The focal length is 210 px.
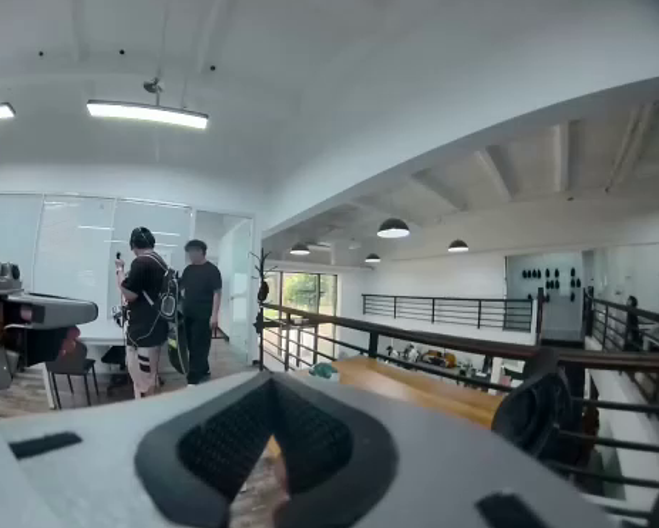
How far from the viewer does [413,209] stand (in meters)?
6.07

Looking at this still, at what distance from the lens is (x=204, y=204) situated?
2576 mm

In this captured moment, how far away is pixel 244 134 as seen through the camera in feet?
9.13

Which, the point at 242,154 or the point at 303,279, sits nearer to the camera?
the point at 242,154

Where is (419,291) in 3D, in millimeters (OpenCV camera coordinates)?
(3102, 903, 7404)

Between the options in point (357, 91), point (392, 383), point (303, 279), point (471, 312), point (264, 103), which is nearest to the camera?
point (392, 383)

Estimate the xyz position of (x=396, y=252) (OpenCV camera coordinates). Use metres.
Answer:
(2.427, -0.411, 7.896)

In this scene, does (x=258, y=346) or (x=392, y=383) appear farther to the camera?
(x=258, y=346)

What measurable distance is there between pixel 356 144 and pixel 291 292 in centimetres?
650.6

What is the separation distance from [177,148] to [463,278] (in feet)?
25.31

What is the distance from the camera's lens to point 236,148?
9.441 ft

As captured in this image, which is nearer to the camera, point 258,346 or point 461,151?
point 461,151

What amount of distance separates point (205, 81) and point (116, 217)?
1969 mm

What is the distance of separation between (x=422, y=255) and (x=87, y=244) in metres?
8.27

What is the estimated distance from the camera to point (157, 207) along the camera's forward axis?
7.032 ft

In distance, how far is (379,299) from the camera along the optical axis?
8486 mm

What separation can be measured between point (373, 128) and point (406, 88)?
0.40 metres

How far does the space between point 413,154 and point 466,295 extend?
249.14 inches

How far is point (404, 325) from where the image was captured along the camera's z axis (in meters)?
7.61

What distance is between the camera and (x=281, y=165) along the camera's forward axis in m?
2.94

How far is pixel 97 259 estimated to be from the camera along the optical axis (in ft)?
5.23

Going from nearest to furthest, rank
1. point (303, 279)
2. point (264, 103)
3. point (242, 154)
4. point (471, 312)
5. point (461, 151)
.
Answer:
point (461, 151), point (264, 103), point (242, 154), point (471, 312), point (303, 279)

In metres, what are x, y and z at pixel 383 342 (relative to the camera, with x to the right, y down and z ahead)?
(2.139, 2.951, 8.081)
